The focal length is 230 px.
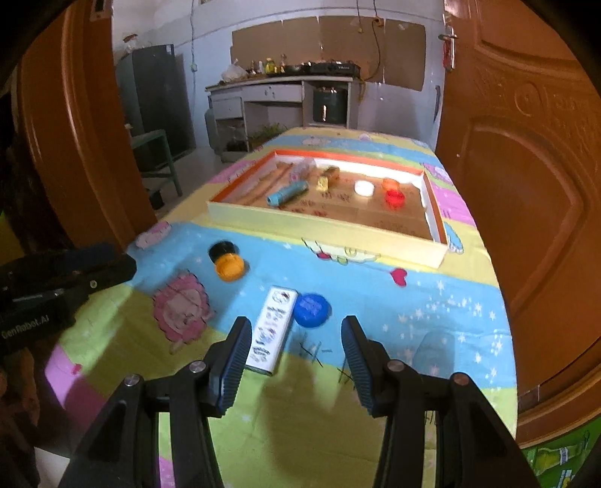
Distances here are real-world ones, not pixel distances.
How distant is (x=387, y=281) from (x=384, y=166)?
26.3 centimetres

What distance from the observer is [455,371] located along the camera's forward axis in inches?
5.78

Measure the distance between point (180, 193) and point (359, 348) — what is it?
1.789m

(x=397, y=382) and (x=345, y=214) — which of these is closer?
(x=397, y=382)

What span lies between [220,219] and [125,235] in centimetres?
15.8

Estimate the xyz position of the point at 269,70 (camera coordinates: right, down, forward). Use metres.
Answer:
(-0.268, -1.743, 1.541)

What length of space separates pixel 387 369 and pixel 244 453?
0.124 m

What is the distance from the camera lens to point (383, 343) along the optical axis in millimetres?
175

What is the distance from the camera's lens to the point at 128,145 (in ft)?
0.770

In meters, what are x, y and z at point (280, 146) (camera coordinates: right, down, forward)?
(-0.049, -0.310, 0.564)

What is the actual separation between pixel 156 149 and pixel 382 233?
2.755 meters

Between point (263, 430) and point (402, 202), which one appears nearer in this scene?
point (263, 430)

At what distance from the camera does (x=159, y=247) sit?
0.892ft

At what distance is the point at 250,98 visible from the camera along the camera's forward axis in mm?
1408

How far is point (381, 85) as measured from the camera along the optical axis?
54.96 inches

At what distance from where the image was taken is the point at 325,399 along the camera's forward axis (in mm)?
145

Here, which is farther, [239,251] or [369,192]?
[369,192]

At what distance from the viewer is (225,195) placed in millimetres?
317

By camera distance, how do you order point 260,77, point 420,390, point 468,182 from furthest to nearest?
1. point 260,77
2. point 468,182
3. point 420,390

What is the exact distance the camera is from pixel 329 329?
0.188 meters

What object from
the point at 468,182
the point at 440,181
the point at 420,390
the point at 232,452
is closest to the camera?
the point at 420,390

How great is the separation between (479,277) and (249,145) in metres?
1.937

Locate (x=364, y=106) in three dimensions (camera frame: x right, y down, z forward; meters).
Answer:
(0.561, -1.331, 1.577)
